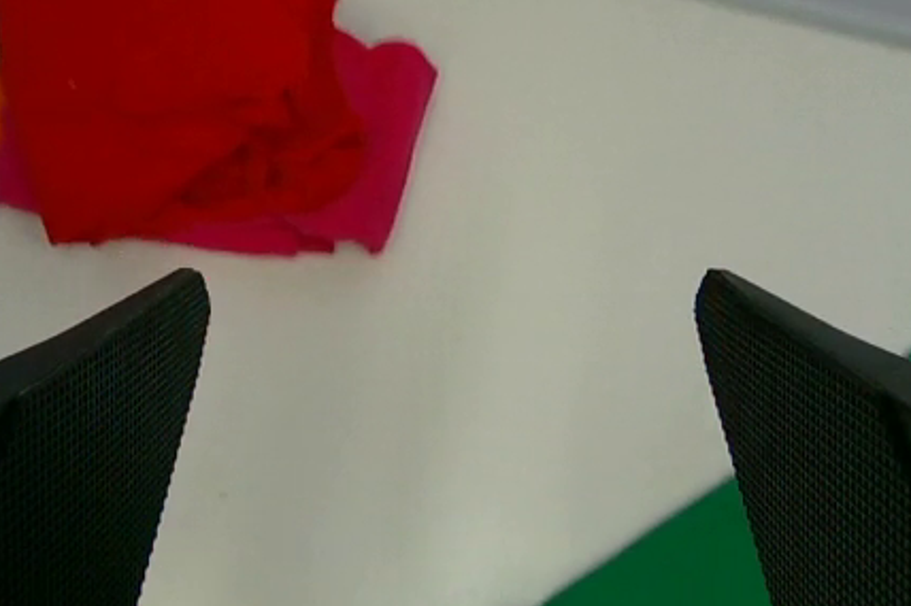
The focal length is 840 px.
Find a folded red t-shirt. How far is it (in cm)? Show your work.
Location: (156, 88)
Edge pixels: (6, 110), (332, 48)
Size in pixels = sqrt((332 - 6)^2 + (110 - 48)^2) = 332 px
Physical size: about 19.8 cm
Distance from the camera = focal length * physical size / size in pixels = 840 * 19.8 / 332 = 50.1 cm
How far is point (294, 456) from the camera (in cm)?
50.2
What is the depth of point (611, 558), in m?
0.49
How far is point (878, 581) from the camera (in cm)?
9.1
